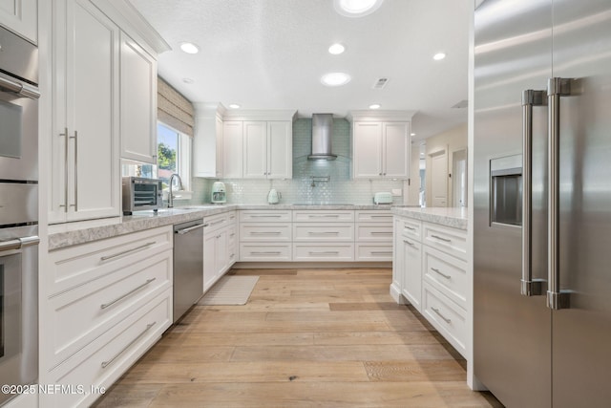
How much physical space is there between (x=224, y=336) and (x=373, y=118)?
12.2 feet

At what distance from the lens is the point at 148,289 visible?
1.62 m

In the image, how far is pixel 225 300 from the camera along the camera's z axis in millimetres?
2645

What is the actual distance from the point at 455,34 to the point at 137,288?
3013 mm

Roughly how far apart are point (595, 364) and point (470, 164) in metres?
0.92

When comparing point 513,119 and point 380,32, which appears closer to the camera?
point 513,119

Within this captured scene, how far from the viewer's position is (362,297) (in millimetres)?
2715

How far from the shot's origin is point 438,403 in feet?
4.27

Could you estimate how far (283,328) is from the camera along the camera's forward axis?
2061 mm

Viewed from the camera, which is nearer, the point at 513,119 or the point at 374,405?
the point at 513,119

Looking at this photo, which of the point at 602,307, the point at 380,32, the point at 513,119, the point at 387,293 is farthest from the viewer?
the point at 387,293

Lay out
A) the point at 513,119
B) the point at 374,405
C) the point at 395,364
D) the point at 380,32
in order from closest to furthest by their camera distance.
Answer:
the point at 513,119
the point at 374,405
the point at 395,364
the point at 380,32

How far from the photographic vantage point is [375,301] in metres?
2.61

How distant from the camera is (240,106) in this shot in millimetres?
3918

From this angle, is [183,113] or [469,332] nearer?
[469,332]

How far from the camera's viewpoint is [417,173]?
290 inches

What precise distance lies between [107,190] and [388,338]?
6.95 feet

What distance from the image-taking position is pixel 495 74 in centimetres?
113

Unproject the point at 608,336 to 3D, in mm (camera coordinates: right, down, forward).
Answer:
(843, 369, 716)

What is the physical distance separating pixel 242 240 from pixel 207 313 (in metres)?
1.61

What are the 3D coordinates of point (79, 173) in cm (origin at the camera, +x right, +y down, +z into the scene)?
(-117, -16, 134)

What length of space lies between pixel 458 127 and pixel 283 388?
5.87 metres

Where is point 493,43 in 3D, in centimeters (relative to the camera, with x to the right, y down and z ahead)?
(84, -72, 115)
